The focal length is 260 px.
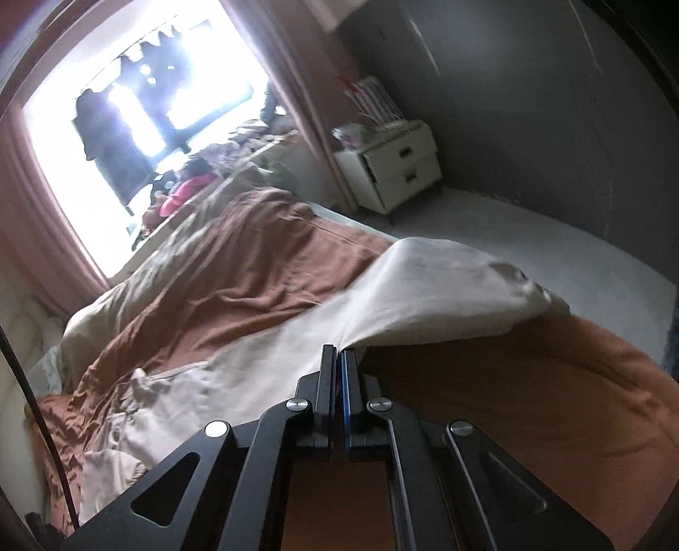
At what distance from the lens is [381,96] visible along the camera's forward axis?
1354 mm

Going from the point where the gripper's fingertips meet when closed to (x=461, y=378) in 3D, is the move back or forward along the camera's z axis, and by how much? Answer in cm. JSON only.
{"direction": "forward", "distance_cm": 4.1}

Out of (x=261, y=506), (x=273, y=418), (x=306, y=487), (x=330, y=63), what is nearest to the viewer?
(x=261, y=506)

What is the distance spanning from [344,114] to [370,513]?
1770mm

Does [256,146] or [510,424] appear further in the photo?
[256,146]

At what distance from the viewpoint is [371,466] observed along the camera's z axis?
0.16m

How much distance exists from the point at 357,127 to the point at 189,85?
1.49 meters

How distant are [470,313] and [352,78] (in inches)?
72.57

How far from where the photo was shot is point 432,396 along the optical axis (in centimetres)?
17.0

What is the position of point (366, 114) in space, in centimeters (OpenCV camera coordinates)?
(17.0, -108.1, 143.0)

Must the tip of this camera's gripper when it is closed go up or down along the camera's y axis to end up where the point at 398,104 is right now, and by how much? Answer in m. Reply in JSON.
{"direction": "up", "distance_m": 1.165}

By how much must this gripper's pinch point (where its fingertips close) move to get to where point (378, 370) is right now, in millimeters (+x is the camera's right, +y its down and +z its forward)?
(28, 22, 67)

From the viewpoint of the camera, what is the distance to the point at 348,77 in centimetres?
135.8

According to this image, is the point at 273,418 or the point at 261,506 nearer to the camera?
the point at 261,506

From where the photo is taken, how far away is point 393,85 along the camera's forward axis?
1266mm

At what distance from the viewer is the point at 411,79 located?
3.682ft

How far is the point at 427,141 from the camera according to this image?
1.30 metres

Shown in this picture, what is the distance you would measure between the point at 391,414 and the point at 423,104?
1614mm

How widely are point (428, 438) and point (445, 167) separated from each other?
1658 mm

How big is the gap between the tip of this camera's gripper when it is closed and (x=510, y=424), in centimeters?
11.8

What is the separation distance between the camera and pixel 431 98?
3.672ft

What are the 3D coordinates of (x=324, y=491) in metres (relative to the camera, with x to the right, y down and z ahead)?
(-0.010, 0.139, 0.154)

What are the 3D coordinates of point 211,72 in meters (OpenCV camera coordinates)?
(-0.995, -1.711, 1.459)

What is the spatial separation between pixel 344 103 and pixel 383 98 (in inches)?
9.63

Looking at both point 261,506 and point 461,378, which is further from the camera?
point 461,378

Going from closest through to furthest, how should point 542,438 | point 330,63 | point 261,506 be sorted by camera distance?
point 261,506 → point 542,438 → point 330,63

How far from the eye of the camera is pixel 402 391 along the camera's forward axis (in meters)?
0.18
